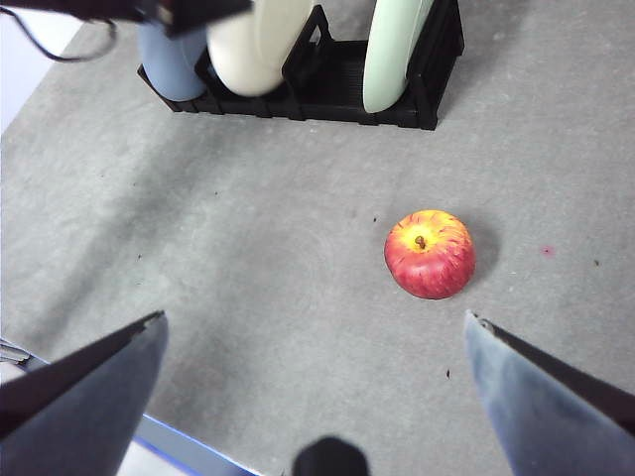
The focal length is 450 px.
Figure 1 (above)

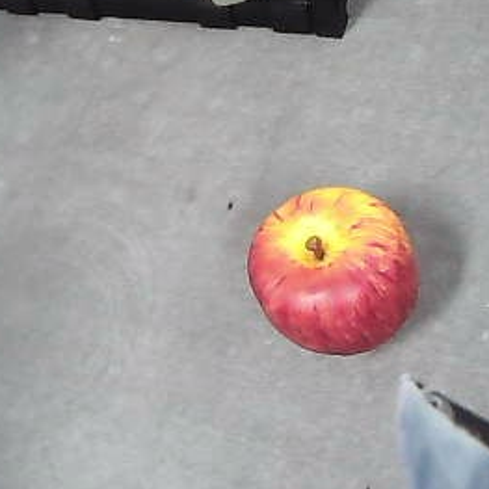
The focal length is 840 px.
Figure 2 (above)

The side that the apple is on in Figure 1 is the right.
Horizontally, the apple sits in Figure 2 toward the right.
